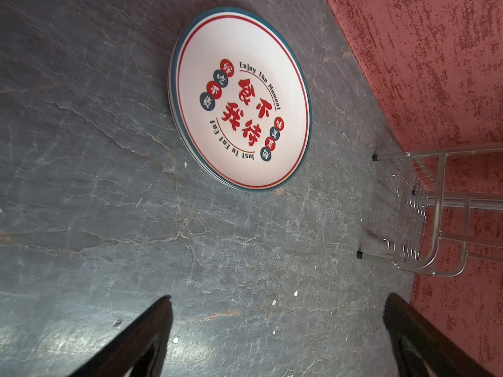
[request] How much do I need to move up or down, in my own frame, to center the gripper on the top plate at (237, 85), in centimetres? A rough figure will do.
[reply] 7 up
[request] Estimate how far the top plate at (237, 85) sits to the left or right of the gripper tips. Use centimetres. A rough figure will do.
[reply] 5 to the left
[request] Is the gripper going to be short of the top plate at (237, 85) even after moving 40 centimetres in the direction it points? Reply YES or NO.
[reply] NO
